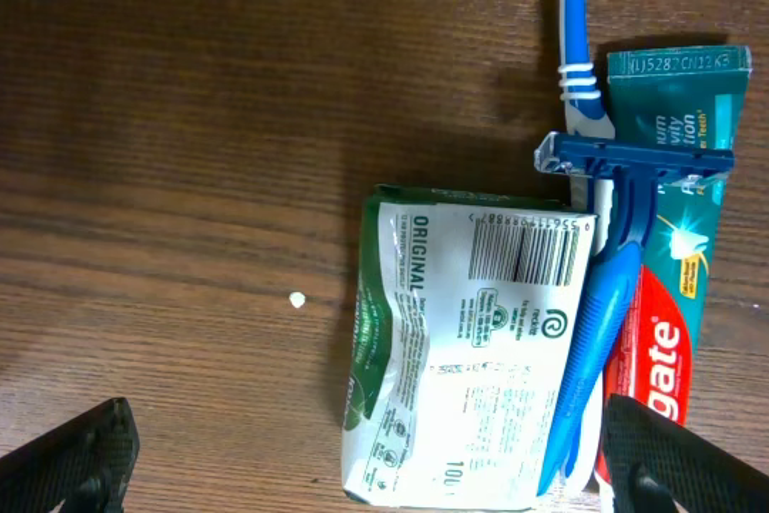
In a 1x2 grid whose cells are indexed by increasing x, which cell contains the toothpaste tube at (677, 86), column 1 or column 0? Column 1
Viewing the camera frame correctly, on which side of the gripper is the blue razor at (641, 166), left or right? Right
